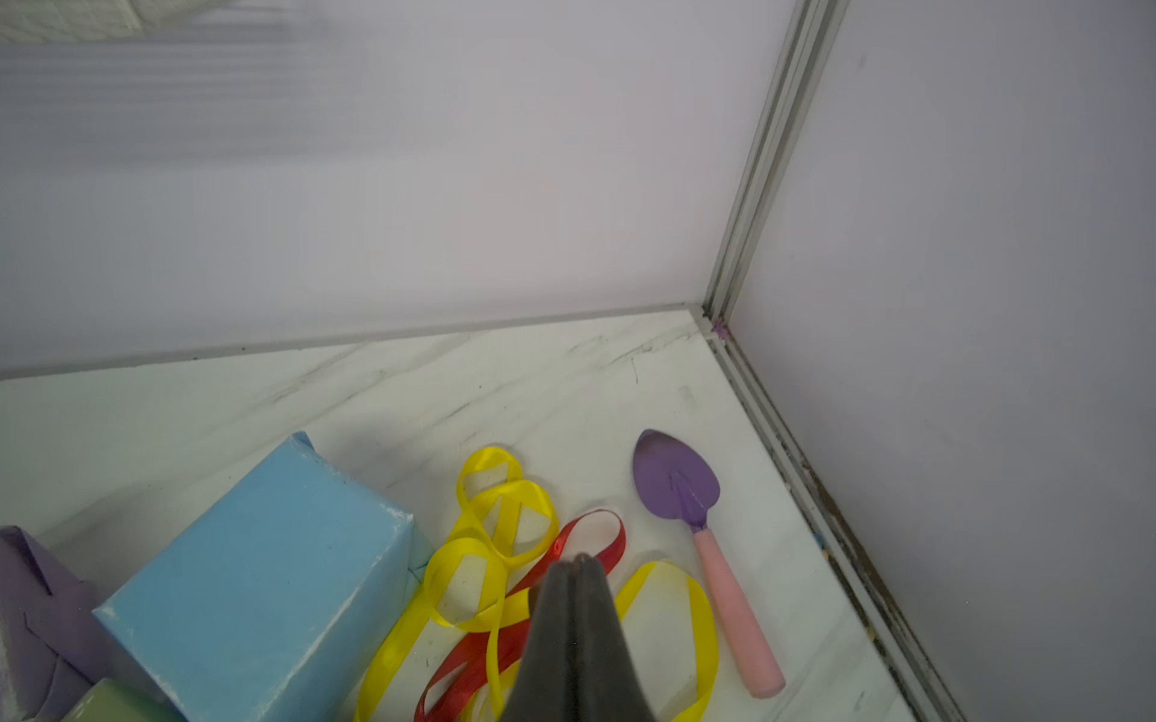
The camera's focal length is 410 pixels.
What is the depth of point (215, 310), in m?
0.473
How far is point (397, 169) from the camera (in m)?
0.406
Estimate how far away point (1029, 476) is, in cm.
26.3
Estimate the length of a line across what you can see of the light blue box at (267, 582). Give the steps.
Physical size ≈ 14.6 cm
Edge pixels: (205, 512), (356, 681)
Size in pixels = sqrt((356 - 205)^2 + (681 - 512)^2) = 227 px
